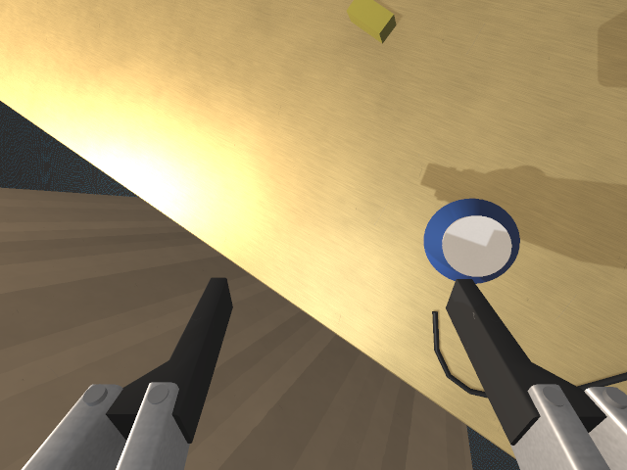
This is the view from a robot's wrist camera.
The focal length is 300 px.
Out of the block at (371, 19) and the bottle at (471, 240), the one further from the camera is the block.
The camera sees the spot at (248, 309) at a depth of 0.857 metres.
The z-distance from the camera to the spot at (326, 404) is 0.656 metres.
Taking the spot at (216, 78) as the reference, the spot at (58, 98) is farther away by 0.109 metres.
